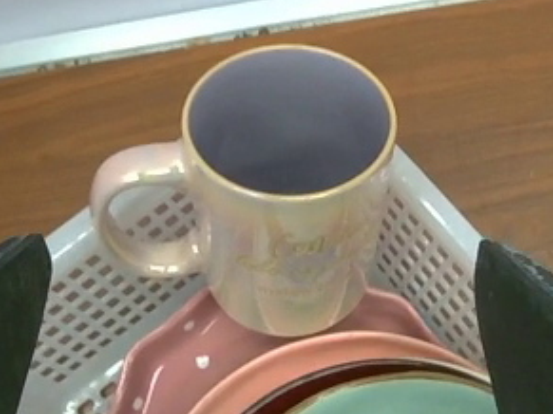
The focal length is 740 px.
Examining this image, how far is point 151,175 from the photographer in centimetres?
30.0

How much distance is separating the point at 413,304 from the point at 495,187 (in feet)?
0.310

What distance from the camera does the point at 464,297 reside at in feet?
1.176

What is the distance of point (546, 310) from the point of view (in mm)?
108

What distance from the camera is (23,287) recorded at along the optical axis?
0.138 m

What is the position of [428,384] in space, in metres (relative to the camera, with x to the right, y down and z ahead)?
(0.065, 0.076, 0.324)

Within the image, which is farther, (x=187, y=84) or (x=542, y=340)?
(x=187, y=84)

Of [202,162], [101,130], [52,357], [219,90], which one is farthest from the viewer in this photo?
[101,130]

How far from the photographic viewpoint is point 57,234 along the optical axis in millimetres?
356

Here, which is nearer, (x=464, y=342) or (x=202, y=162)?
(x=202, y=162)

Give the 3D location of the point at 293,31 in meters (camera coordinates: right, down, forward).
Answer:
(0.012, -0.118, 0.490)

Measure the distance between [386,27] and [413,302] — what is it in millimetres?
186

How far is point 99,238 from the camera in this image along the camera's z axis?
359 millimetres

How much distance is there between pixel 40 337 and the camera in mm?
387

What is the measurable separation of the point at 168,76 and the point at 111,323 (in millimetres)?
168

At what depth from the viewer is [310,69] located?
12.62 inches

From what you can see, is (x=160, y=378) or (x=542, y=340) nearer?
(x=542, y=340)

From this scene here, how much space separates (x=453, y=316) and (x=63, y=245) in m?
0.193

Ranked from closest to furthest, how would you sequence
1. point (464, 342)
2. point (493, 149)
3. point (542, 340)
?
point (542, 340) → point (464, 342) → point (493, 149)

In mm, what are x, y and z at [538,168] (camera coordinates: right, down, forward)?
(160, -24, 446)

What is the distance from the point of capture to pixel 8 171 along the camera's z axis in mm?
484

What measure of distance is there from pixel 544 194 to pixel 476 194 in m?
0.041

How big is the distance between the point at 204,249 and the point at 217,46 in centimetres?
19.9
